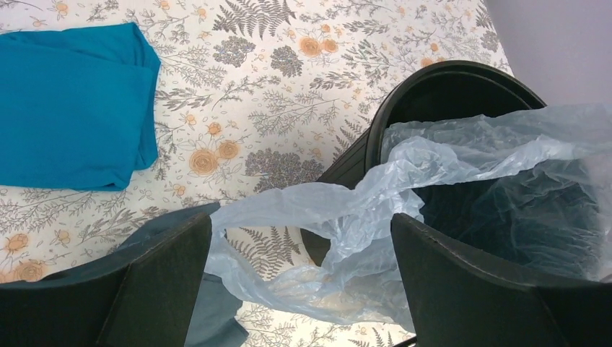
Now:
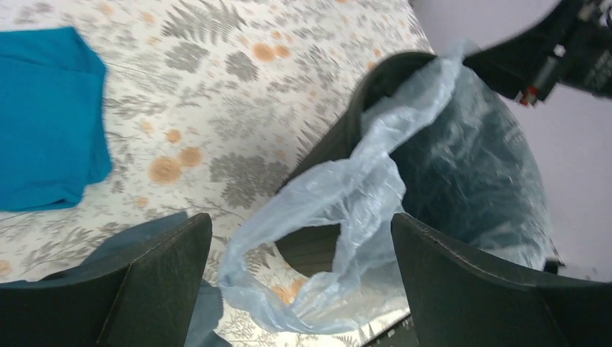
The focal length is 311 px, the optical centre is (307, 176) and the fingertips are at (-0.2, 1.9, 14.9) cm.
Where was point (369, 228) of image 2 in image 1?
[361, 245]
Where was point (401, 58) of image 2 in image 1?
[442, 69]
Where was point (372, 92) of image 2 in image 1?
[403, 104]
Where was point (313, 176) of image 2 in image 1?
[308, 194]
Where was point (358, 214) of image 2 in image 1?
[351, 232]
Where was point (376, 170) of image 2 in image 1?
[381, 204]
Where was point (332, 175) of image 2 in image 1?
[329, 198]
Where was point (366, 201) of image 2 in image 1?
[364, 224]
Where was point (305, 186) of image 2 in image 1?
[299, 200]
